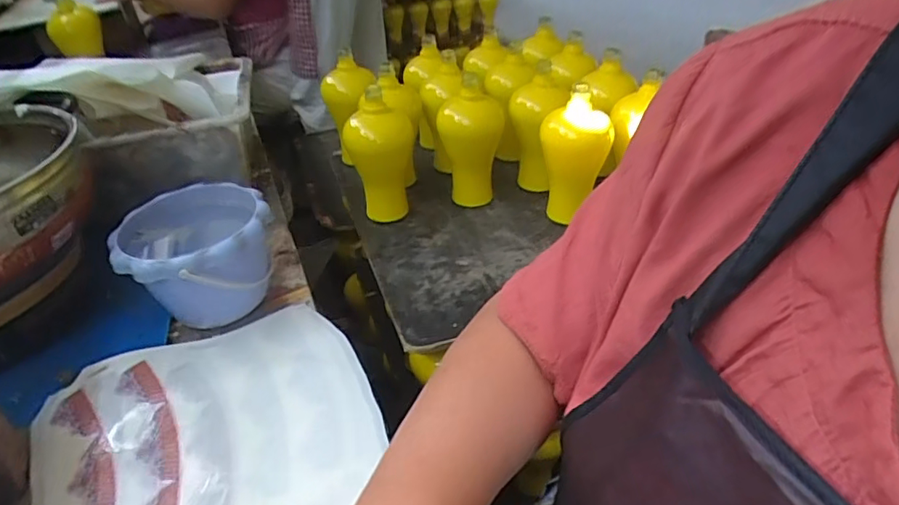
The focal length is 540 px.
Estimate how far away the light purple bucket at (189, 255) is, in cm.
60.3
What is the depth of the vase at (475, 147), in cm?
90.8
